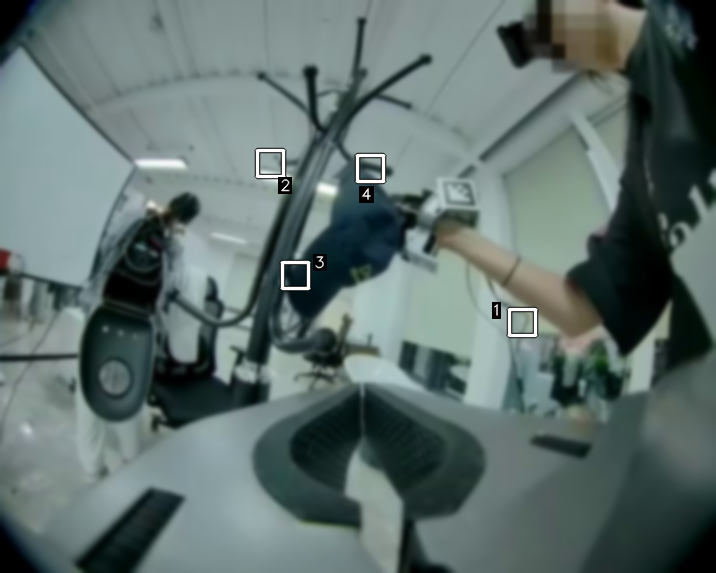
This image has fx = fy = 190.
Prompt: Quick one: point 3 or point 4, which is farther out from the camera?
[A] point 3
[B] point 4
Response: B

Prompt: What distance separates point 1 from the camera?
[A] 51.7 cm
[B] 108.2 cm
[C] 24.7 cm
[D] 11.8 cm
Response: B

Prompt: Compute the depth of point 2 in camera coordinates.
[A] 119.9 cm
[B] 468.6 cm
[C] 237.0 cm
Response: C

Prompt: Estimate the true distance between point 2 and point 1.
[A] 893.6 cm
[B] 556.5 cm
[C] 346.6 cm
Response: C

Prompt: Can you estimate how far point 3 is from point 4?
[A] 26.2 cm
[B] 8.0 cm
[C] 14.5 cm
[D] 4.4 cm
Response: A

